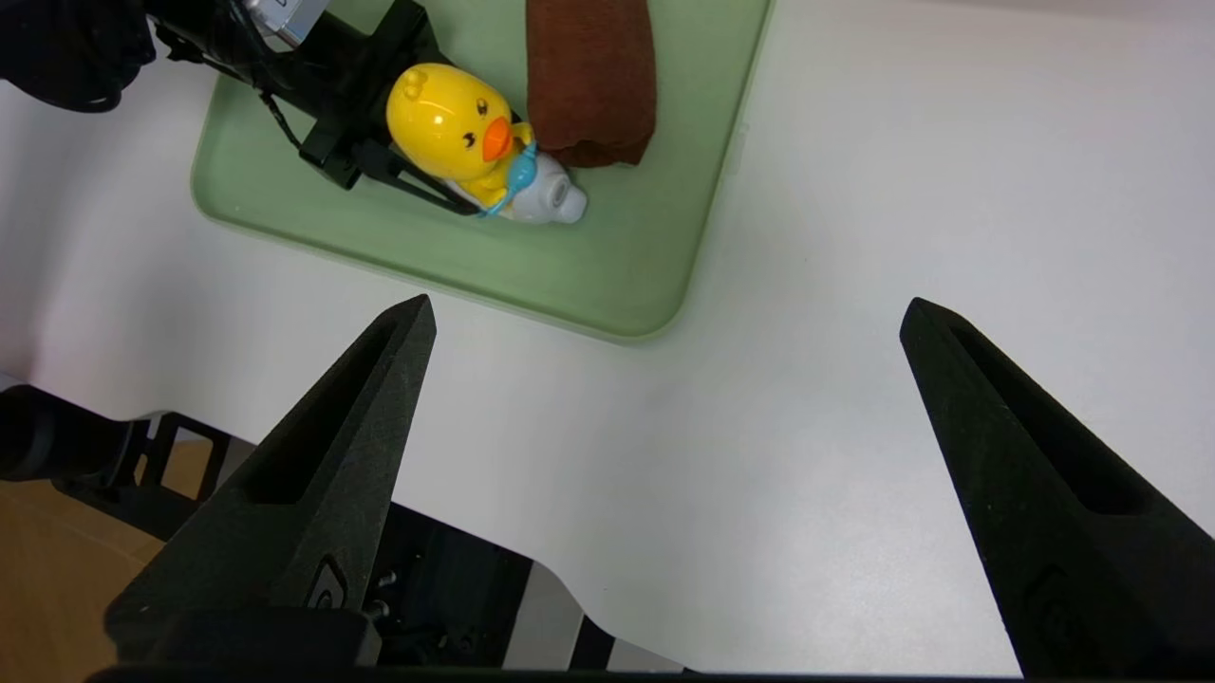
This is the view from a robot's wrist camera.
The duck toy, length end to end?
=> 12.1 centimetres
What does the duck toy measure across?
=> 5.0 centimetres
